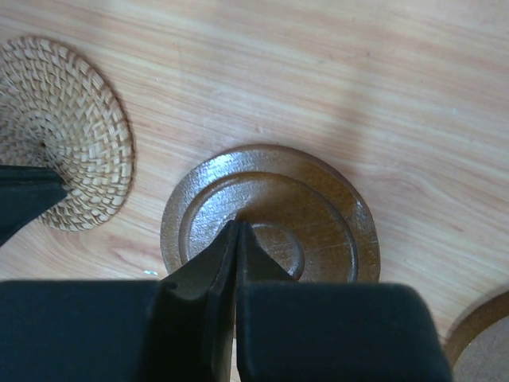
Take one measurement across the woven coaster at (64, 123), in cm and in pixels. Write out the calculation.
Real span ≈ 10.6 cm
Edges: (67, 48), (67, 230)
Span in the image = 230 − 48 = 182 px
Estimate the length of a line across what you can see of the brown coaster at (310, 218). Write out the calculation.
Real span ≈ 9.8 cm
Edges: (166, 205), (371, 217)
Span in the image = √((371 − 166)² + (217 − 205)²) = 205 px
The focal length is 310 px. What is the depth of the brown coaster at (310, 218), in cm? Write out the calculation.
Distance from the camera = focal length × real span / span in the image = 310 × 9.8 / 205 = 14.8 cm
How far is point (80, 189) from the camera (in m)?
0.174
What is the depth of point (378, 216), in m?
0.140
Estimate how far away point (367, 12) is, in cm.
11.6
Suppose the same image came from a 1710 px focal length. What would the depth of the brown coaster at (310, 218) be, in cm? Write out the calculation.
Distance from the camera = focal length × real span / span in the image = 1710 × 9.8 / 205 = 81.7 cm
